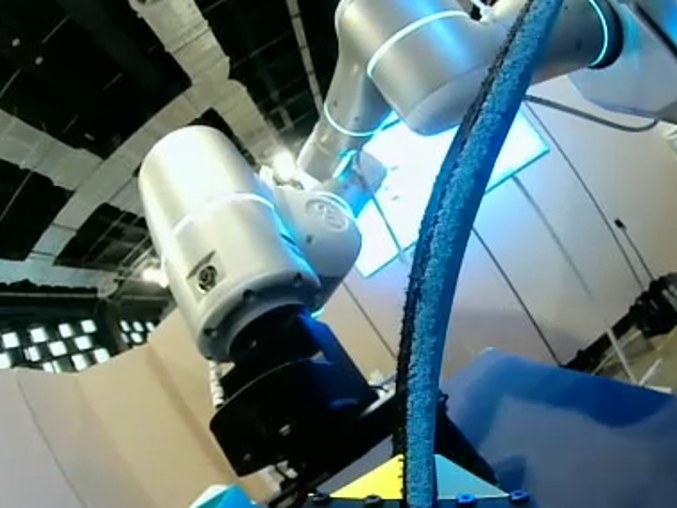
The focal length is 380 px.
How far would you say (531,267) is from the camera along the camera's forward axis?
6.490 ft

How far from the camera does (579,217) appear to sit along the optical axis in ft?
6.485

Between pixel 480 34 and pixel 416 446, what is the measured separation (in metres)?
0.354

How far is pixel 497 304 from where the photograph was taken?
2009 millimetres

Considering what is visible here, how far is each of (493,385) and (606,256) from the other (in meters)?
1.825

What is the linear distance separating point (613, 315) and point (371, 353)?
1557mm

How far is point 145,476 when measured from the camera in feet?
6.349

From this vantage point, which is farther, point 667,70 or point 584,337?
point 584,337

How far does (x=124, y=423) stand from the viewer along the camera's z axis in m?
2.111

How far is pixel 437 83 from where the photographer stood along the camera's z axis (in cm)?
30.8

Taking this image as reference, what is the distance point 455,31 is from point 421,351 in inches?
13.12

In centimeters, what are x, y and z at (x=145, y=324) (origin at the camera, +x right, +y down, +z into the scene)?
(-344.3, 107.4, 598.6)

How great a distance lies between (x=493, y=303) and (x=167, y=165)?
6.697 feet

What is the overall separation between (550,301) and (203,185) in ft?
7.080

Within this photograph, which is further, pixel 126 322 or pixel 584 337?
pixel 126 322

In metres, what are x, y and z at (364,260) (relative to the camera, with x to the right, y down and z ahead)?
(0.125, 0.030, 1.833)

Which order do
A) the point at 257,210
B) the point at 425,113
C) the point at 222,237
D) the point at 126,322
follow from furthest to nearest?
1. the point at 126,322
2. the point at 425,113
3. the point at 257,210
4. the point at 222,237

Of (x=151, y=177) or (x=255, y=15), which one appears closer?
(x=151, y=177)

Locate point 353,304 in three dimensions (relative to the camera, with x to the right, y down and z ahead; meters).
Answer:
(0.090, 0.307, 2.276)

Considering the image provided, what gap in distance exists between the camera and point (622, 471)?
23.5 cm

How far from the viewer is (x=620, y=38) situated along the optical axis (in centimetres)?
31.4

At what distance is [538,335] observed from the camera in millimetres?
1940

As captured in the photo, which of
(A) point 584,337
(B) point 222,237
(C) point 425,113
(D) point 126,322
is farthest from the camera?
(D) point 126,322
